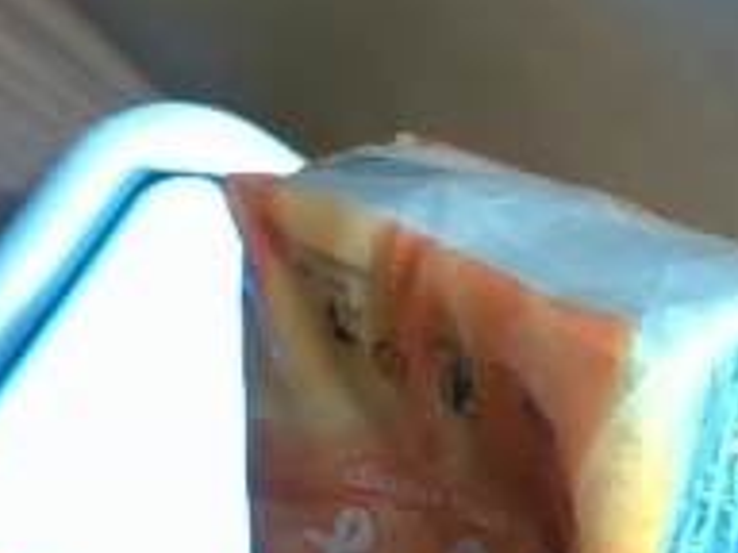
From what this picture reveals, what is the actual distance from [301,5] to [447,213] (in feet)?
0.68

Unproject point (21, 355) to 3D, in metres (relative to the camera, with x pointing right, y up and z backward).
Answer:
(-0.053, -0.012, -0.215)

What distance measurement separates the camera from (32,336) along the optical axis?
8.49 inches

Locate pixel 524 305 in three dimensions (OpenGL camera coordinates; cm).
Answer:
(1.2, -0.2, -9.3)

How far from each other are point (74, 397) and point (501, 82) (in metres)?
0.12

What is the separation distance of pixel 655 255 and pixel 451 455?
2.3cm

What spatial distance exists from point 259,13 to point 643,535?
246 millimetres

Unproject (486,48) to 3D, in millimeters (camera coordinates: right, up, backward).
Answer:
(27, 52, -284)

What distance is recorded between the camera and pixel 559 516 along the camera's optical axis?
91 millimetres

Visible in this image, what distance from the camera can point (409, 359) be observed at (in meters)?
0.10

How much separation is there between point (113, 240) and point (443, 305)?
132 millimetres

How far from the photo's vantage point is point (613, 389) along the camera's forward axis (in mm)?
86

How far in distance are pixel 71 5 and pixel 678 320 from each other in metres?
0.27

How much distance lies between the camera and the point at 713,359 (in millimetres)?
89

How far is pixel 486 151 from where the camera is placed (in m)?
0.31

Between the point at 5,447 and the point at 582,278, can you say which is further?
the point at 5,447

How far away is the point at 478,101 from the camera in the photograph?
0.30m

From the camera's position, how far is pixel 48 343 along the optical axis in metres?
0.22

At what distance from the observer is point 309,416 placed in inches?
4.48
